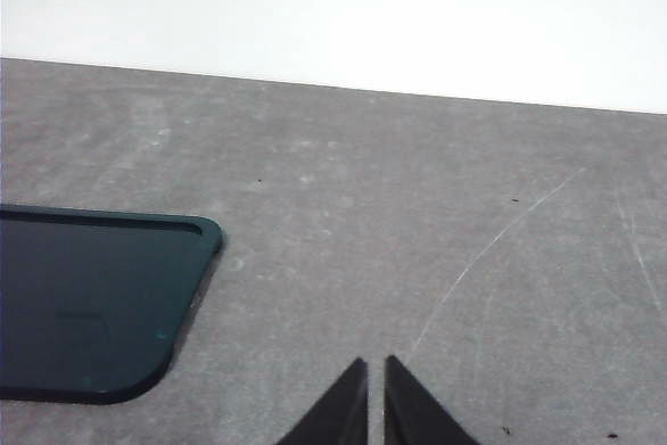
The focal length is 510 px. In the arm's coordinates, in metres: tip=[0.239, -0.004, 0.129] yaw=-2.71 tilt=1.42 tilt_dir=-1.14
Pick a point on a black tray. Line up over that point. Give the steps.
Black tray: at (91, 310)
Going straight down, the gripper lands: below the image
Offset right in the image ≈ -0.158 m
Offset up in the image ≈ 0.144 m
Image right, in the arm's axes = (cos(yaw), sin(yaw)) = (cos(-2.71), sin(-2.71)) = (-0.908, -0.418)
Image up, in the arm's axes = (-sin(yaw), cos(yaw)) = (0.418, -0.908)
Move = offset right × image right + offset up × image up = -0.158 × (-0.908, -0.418) + 0.144 × (0.418, -0.908) = (0.204, -0.065) m
Target = tip + move = (0.239, -0.004) + (0.204, -0.065) = (0.443, -0.069) m
Distance to move = √(0.204² + (-0.065)²) = 0.214 m
Lined up before the move (within 0.02 m)? 0.214 ≥ 0.02, so no
